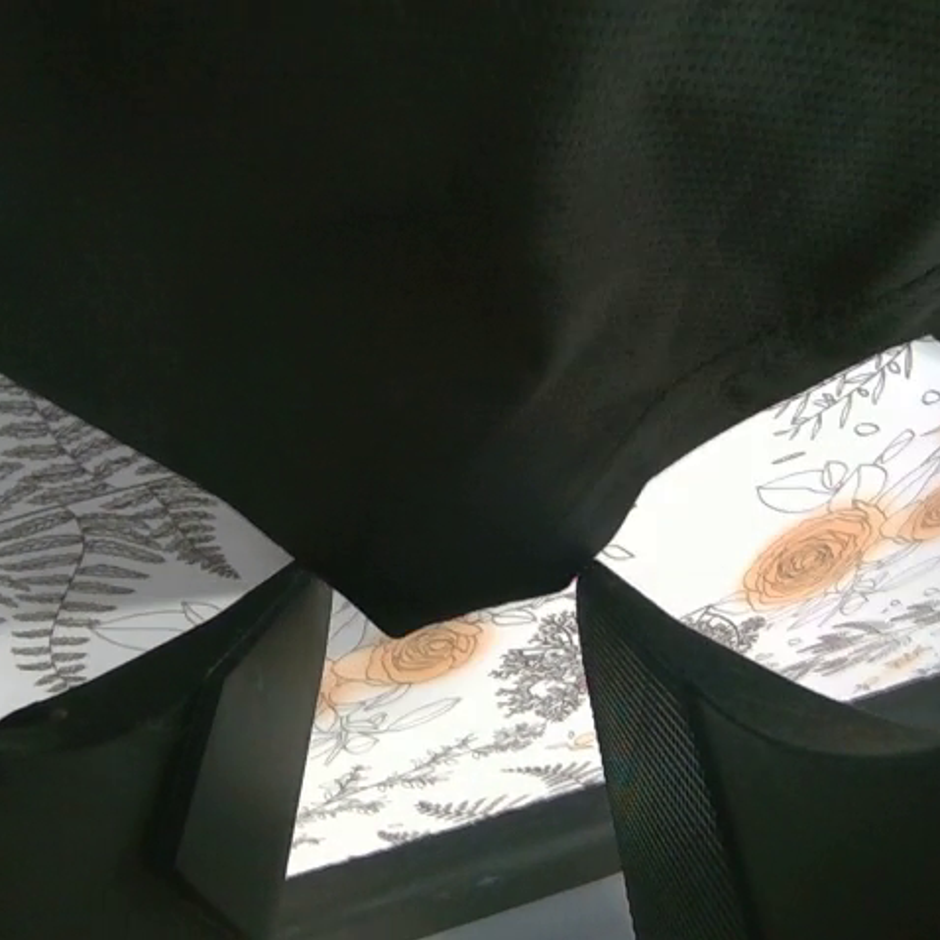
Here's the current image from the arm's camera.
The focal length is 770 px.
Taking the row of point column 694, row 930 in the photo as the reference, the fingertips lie above it.
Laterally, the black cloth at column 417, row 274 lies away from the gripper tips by 0.3 centimetres to the left.
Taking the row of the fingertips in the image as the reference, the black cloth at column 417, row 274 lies above it.
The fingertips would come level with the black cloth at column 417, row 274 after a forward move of 0.6 centimetres.
